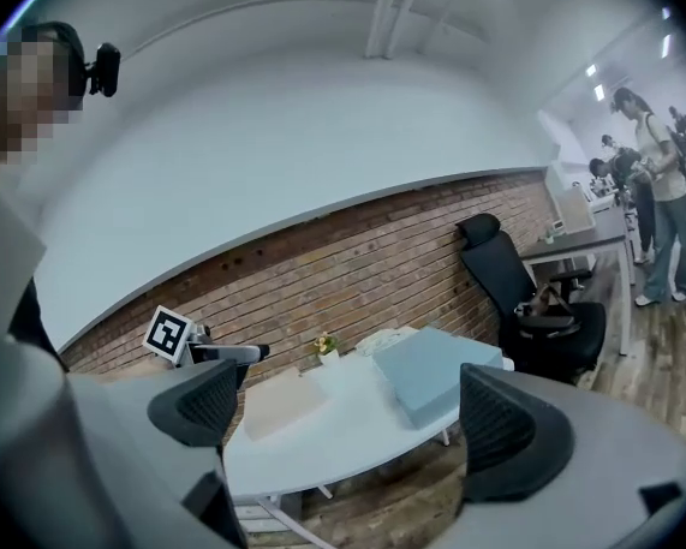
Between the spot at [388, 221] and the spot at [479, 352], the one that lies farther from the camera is the spot at [388, 221].
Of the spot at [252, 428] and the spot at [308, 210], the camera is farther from the spot at [308, 210].
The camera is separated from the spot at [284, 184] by 76cm.
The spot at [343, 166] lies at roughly 81cm from the camera.
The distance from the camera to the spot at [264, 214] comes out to 73cm.
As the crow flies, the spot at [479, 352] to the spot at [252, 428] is 63cm.
